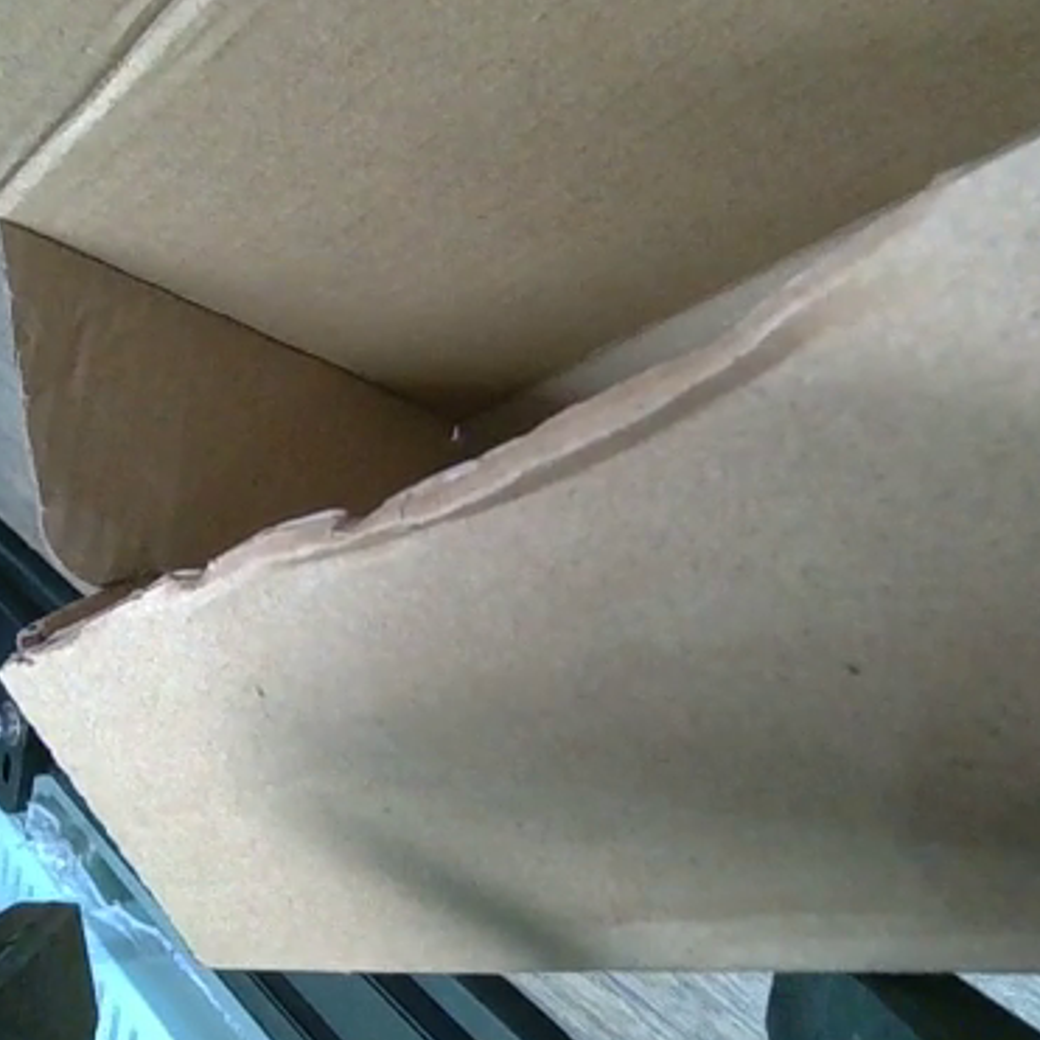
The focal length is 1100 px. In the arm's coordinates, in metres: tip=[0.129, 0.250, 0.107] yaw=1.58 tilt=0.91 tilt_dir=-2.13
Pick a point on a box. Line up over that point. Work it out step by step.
Box: pixel (873, 640)
Going straight down, the gripper lands at: (468, 955)
Offset right in the picture ≈ 0.041 m
Offset up in the picture ≈ 0.031 m
Picture right, in the arm's axes = (cos(yaw), sin(yaw)) = (cos(1.58), sin(1.58)) = (-0.009, 1.000)
Picture up, in the arm's axes = (-sin(yaw), cos(yaw)) = (-1.000, -0.009)
Move = offset right × picture right + offset up × picture up = 0.041 × (-0.009, 1.000) + 0.031 × (-1.000, -0.009) = (-0.031, 0.041) m
Target = tip + move = (0.129, 0.250) + (-0.031, 0.041) = (0.098, 0.291) m
Length of the move = √((-0.031)² + 0.041²) = 0.051 m
Lined up to begin with (within 0.02 m)? 0.051 ≥ 0.02, so no
